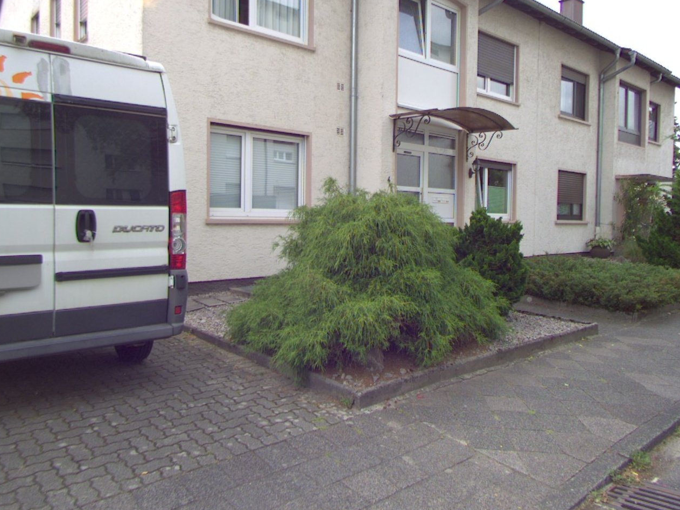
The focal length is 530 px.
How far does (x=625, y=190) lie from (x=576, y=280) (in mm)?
9594

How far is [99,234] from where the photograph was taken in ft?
11.8

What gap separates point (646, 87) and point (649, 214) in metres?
4.52

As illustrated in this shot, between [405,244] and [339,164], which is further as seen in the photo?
[339,164]

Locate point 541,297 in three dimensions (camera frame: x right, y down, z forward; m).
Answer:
(3.16, 0.64, 8.80)

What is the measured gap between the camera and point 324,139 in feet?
29.4

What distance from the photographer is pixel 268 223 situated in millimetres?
8200

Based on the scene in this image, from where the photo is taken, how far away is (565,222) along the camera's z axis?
15068 millimetres

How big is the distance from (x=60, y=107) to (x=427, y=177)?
24.4 ft

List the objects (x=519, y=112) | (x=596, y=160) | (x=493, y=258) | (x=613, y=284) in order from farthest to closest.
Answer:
(x=596, y=160) → (x=519, y=112) → (x=613, y=284) → (x=493, y=258)

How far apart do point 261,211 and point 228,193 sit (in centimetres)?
62

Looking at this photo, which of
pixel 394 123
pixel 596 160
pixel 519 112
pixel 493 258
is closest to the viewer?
pixel 493 258

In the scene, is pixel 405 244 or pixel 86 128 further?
pixel 405 244

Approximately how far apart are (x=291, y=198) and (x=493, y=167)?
793 cm

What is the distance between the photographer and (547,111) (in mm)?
14108

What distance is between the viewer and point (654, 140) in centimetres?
1928

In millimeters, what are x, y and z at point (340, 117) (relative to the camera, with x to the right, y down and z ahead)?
(-9, -2276, 9127)

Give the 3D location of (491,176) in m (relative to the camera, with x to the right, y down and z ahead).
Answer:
(3.50, -1.77, 12.73)

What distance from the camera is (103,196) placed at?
3.70 metres

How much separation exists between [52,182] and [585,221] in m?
15.4

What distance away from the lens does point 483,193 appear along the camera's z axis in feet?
41.6

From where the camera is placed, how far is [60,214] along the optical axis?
350 centimetres
